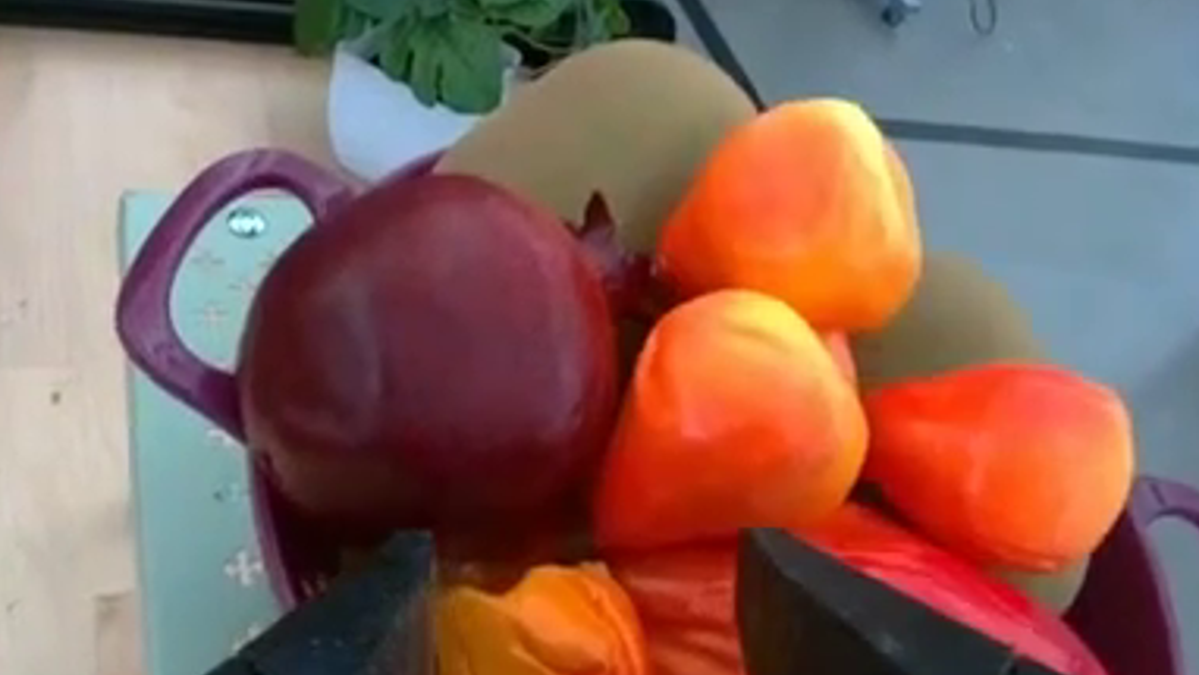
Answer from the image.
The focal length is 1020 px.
If this photo were printed and then turned round through a full circle, which side would the fruit located at (x=789, y=227) be on, left or right? Format: JSON
Answer:
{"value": "right"}
Moving the dark red colander bowl located at (x=1118, y=620) the least distance sideways to touch a side border, which border, left or right, would it touch? Format: JSON
Answer:
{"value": "right"}
Of two statements, 'the fruit located at (x=789, y=227) is left of the centre' and 'the fruit located at (x=789, y=227) is right of the centre', which is true, the first or the second? Format: JSON
Answer:
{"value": "the second"}
